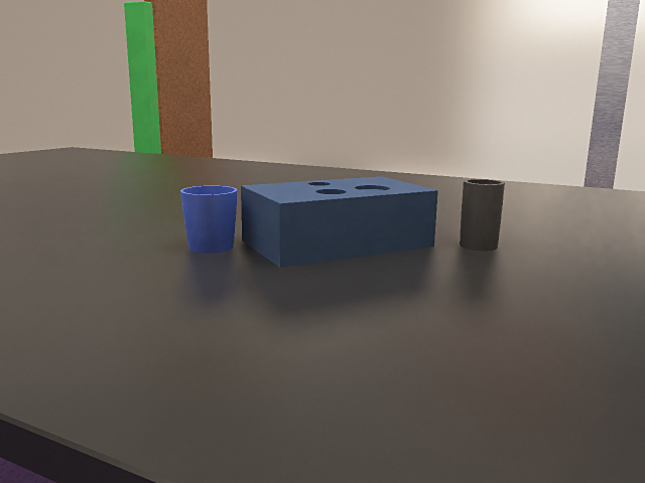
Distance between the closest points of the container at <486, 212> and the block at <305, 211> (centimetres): 3.1
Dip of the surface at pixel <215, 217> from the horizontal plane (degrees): 85
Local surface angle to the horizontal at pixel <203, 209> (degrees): 86
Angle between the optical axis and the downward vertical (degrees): 75
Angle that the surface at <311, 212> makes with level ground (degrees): 90
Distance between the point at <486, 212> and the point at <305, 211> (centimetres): 20.9
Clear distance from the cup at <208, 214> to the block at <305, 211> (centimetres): 1.0
